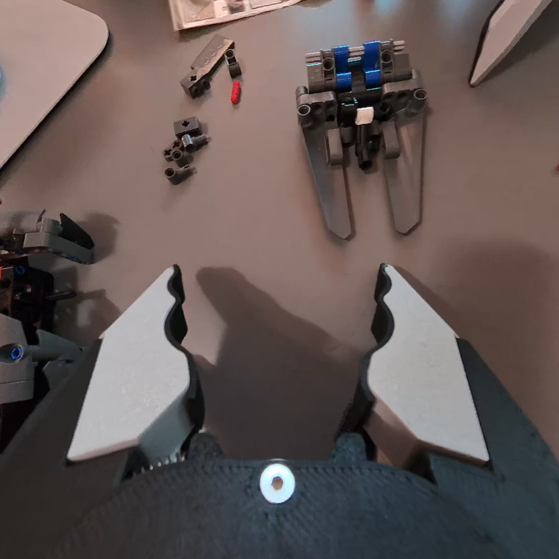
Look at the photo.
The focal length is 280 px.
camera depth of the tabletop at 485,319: 13.7 cm
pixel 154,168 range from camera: 18.6 cm
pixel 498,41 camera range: 15.6 cm
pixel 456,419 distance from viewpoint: 6.2 cm
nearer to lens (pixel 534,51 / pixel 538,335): pixel 538,335
